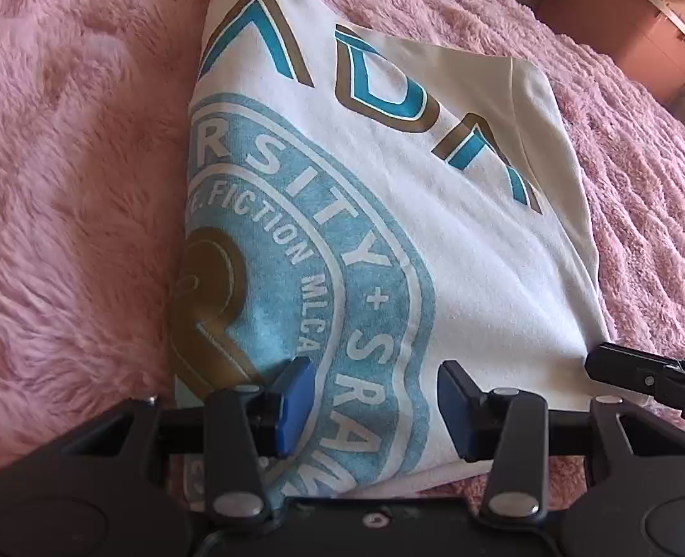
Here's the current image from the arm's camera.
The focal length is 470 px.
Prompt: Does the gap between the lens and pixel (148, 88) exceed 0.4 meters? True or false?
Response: false

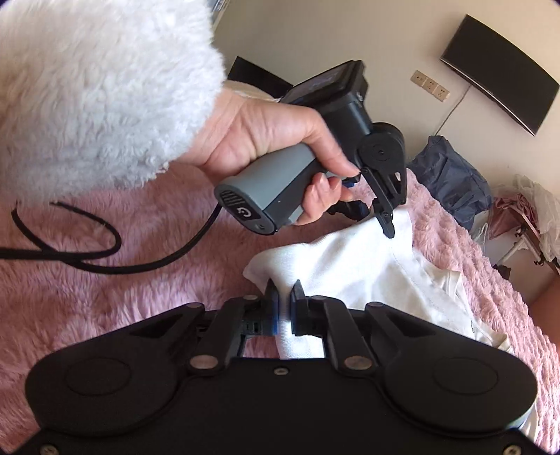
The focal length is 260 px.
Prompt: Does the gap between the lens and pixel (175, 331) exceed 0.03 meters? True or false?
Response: true

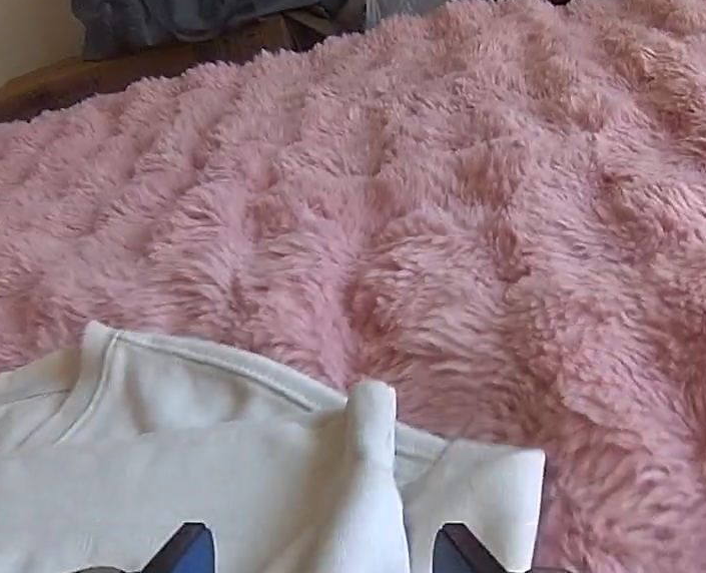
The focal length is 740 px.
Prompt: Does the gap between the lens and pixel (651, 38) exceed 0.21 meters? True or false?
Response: true

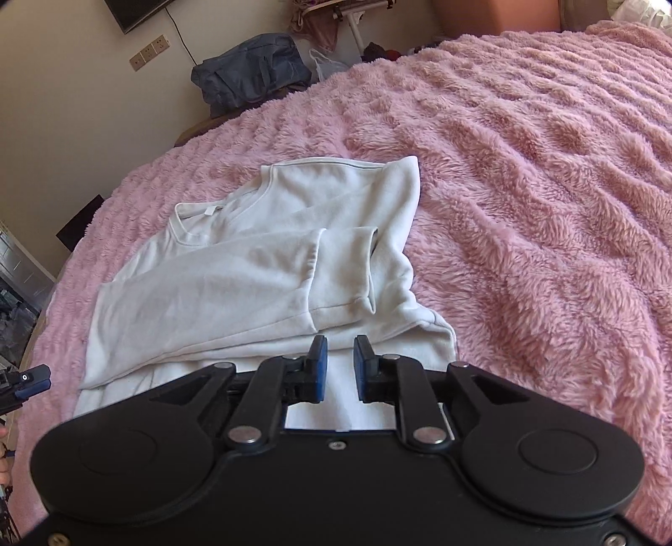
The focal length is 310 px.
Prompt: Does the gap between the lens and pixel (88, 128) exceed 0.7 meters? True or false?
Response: true

